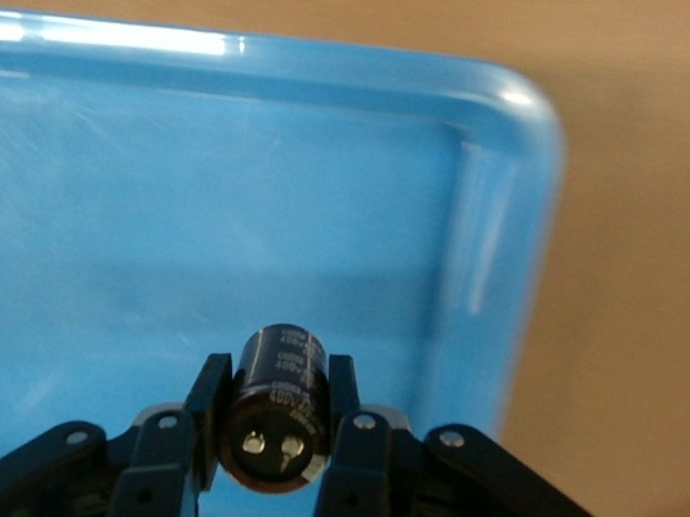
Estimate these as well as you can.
So how long's the capacitor?
A: 7.3 cm B: 10.6 cm C: 5.0 cm
C
How wide is the capacitor where the fingers would close on it?
A: 2.7 cm B: 1.4 cm
A
In this picture, how far from the camera is the capacitor?
A: 75.6 cm B: 23.0 cm C: 12.7 cm D: 41.7 cm
C
